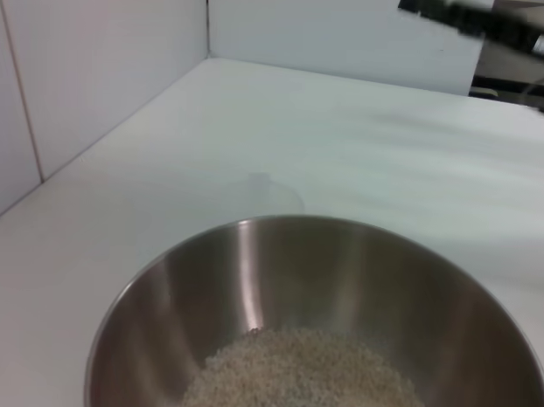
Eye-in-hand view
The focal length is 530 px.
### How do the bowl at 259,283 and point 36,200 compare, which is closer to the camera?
The bowl at 259,283.

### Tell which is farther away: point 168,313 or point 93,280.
Point 93,280.

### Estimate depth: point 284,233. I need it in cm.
Approximately 37.5 cm.

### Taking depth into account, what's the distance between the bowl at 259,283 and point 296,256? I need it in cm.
Approximately 3.3 cm.

